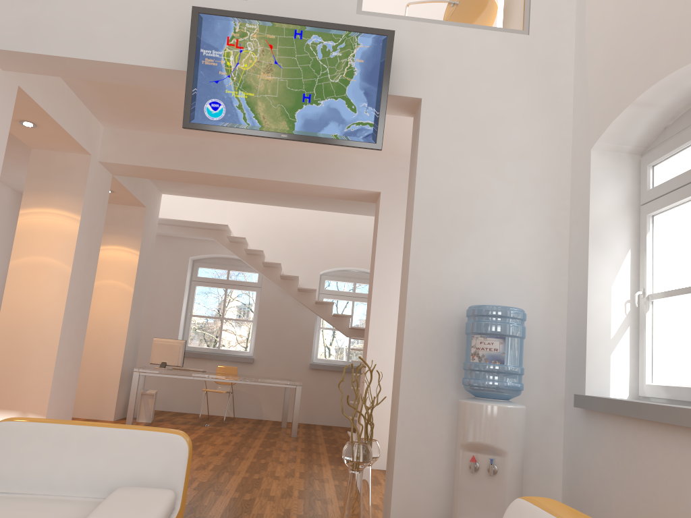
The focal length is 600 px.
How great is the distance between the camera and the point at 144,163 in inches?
261

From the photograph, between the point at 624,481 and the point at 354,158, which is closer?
the point at 624,481

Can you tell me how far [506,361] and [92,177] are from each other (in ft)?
16.2

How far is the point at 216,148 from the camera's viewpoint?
6713 millimetres

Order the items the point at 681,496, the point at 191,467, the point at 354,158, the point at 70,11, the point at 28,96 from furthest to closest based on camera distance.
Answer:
the point at 354,158 > the point at 191,467 > the point at 28,96 > the point at 70,11 > the point at 681,496

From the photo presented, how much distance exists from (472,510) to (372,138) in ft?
8.15

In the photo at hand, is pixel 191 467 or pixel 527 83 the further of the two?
pixel 191 467

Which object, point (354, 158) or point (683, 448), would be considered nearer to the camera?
point (683, 448)

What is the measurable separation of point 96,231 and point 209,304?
577cm

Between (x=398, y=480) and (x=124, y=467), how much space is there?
1.85 metres

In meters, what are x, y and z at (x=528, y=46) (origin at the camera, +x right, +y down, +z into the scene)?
(1.36, -1.59, 4.46)

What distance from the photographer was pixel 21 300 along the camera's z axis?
6108mm

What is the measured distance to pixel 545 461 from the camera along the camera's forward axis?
13.0 ft

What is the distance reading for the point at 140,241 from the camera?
335 inches

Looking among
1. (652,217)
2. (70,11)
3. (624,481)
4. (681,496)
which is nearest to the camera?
(681,496)

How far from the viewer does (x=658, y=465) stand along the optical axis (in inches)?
115

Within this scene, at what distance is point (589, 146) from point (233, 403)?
7.09 m

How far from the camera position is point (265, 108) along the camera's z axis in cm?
414

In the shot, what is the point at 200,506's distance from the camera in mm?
4081

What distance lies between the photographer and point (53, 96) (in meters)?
5.40

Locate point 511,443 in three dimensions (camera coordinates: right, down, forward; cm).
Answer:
(98, 109, 353)

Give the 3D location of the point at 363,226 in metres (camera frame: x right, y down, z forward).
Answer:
(0.32, -0.57, 10.73)

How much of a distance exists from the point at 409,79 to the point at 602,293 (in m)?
2.00
